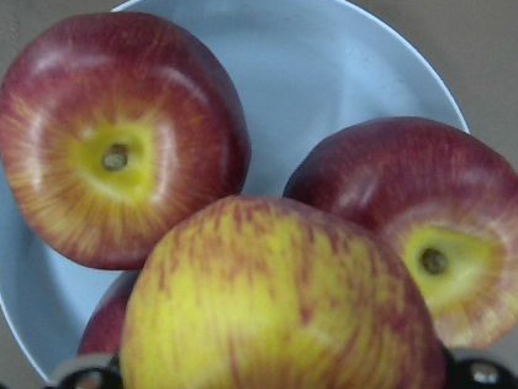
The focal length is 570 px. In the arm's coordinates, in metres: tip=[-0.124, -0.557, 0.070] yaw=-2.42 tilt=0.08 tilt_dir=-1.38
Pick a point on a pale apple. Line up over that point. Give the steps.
Pale apple: pixel (267, 301)
Going straight down, the gripper lands at: (253, 248)
Offset right in the picture ≈ -0.007 m, after correcting for the viewing angle (in raw pixels, the point is right of the landing spot)
Offset up in the picture ≈ 0.026 m, after correcting for the viewing angle (in raw pixels, the point is below the landing spot)
Picture right, in the arm's axes = (cos(yaw), sin(yaw)) = (cos(-2.42), sin(-2.42)) = (-0.751, -0.661)
Picture up, in the arm's axes = (-sin(yaw), cos(yaw)) = (0.661, -0.751)
Move = offset right × picture right + offset up × picture up = -0.007 × (-0.751, -0.661) + 0.026 × (0.661, -0.751) = (0.022, -0.015) m
New position = tip + move = (-0.124, -0.557) + (0.022, -0.015) = (-0.102, -0.572) m
Length of the move = √(0.022² + (-0.015)²) = 0.027 m
Already lined up (within 0.02 m)? 0.027 ≥ 0.02, so no
